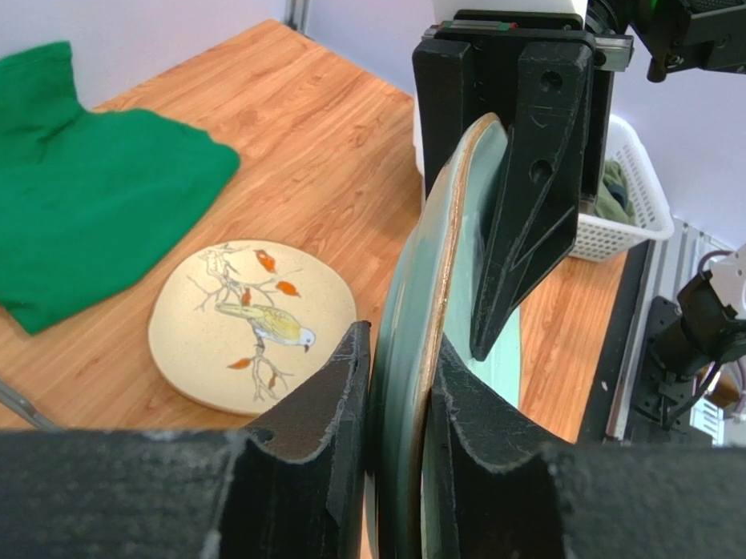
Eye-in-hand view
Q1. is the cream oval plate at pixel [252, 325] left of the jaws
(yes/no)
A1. Yes

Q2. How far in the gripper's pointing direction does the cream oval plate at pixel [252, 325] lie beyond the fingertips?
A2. Something like 21.5 cm.

